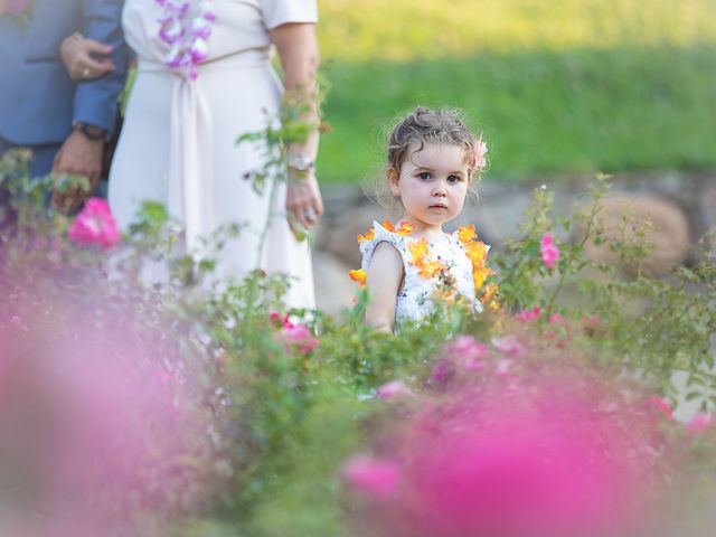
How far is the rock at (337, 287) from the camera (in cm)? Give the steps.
Endpoints: (328, 252), (334, 316)
True size ≈ 35.1 cm
Size in the image = √((334 − 328)² + (316 − 252)²) = 64 px
Focal length ≈ 2510 px
Distance = focal length × true size ÷ size in the image = 2510 × 35.1 ÷ 64 = 1376.6 cm
